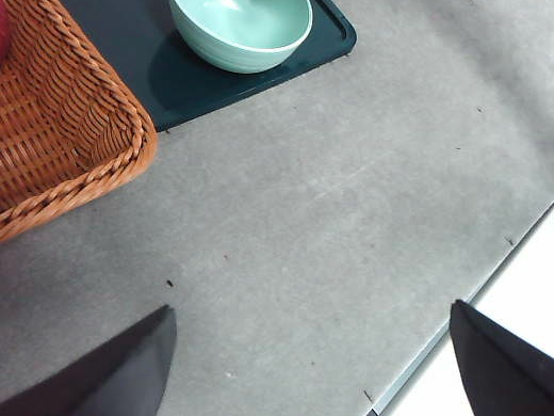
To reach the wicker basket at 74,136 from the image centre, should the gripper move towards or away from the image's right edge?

Away from

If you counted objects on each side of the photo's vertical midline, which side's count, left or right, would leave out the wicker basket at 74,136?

Right

